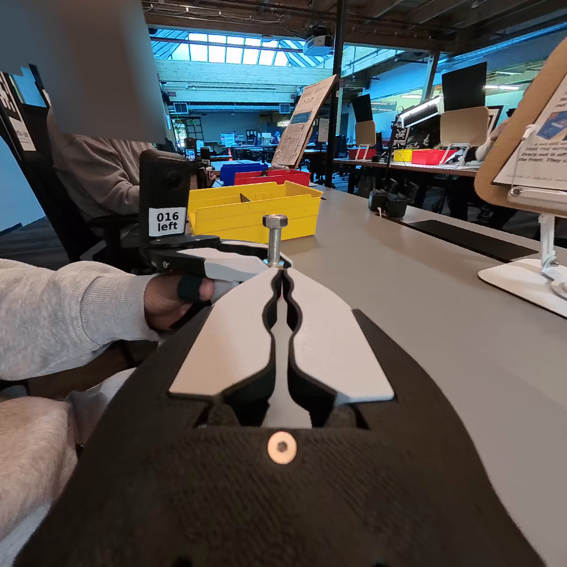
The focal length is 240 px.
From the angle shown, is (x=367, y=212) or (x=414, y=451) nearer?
(x=414, y=451)

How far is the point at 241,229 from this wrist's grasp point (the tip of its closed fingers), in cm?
39.2

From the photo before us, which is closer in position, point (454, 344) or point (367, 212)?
point (454, 344)

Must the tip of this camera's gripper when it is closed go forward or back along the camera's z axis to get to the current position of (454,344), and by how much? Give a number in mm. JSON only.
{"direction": "forward", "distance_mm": 129}

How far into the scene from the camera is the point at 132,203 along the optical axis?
867 millimetres

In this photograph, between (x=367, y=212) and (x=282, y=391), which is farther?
(x=367, y=212)

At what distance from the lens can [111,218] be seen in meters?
0.89

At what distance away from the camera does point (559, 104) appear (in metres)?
0.30

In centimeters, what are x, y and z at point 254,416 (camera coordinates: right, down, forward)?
(-2.5, 11.6, 20.7)

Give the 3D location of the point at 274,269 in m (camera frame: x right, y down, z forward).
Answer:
(-0.005, -0.007, 0.123)

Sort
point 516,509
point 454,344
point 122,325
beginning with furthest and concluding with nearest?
1. point 454,344
2. point 122,325
3. point 516,509

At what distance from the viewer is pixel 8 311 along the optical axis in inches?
9.51

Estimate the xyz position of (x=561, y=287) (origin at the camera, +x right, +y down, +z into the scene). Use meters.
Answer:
(0.411, 0.006, 0.352)

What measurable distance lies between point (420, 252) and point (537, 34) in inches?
316.79

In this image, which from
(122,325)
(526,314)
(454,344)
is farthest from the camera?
(526,314)

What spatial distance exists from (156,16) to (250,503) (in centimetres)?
690.8

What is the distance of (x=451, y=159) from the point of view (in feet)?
6.47

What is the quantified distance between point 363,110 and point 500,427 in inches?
118.59

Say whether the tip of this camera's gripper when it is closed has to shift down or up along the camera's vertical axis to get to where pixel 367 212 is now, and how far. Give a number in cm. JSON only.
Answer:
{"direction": "up", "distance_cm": 22.6}

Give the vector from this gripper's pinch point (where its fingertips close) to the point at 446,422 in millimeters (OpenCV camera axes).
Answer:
(41, 42, -86)

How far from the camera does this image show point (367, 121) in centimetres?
247.8

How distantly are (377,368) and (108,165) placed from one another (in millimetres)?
1046

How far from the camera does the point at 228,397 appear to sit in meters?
0.07

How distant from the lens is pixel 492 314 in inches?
12.51

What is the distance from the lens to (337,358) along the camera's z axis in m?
0.08

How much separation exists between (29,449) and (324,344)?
0.27m

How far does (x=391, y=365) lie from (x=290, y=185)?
0.68 meters
